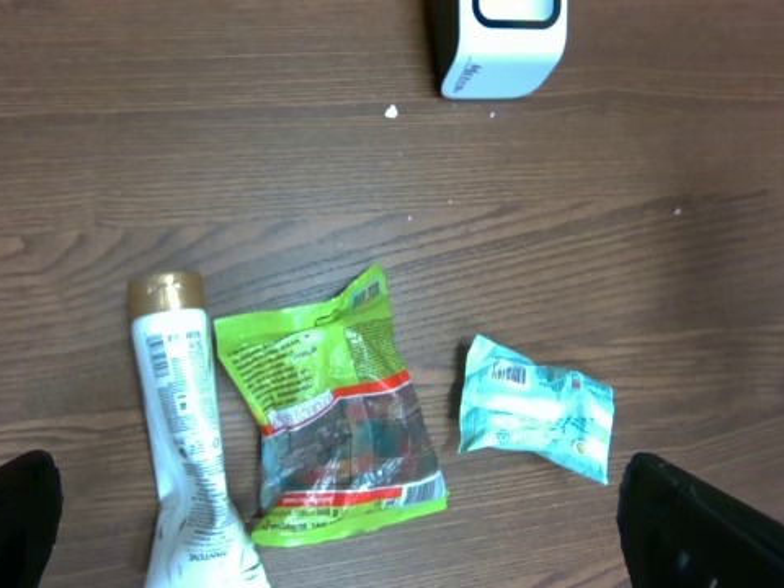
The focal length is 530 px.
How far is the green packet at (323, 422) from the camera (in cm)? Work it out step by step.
True size ~ 15.5 cm
Edge pixels: (290, 309), (356, 534)
Size in the image = sqrt((356 - 290)**2 + (534 - 309)**2) = 234 px
Distance = focal length * true size / size in the image = 530 * 15.5 / 234 = 35.1 cm
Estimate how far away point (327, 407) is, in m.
0.34
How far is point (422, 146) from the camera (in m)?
0.43
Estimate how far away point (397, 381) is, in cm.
35.6
